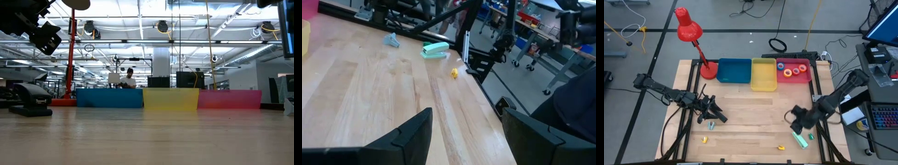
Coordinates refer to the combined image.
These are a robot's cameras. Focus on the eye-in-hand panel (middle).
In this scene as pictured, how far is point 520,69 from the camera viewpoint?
3.907m

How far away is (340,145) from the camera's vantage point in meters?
0.229

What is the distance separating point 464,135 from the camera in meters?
0.332

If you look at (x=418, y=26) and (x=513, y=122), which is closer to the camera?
(x=513, y=122)

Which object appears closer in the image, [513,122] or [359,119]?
[513,122]

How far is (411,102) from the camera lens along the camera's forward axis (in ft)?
1.175

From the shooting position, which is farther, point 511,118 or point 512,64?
point 512,64

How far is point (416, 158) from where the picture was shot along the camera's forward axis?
0.072 m

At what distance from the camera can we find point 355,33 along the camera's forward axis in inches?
20.84

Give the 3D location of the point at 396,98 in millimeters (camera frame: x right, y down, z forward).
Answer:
(-116, 36, 349)

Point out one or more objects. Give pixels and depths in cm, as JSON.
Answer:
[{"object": "table", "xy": [464, 115], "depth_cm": 38.8}]

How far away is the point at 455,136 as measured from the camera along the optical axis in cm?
32.1

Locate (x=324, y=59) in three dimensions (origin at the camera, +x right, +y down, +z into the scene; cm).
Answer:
(-29.2, -5.5, 36.9)

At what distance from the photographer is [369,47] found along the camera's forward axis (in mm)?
488

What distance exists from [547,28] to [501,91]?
2.153m

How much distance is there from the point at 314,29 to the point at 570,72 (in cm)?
397.3

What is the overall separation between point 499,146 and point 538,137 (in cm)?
31.2

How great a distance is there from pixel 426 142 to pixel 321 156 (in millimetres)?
57
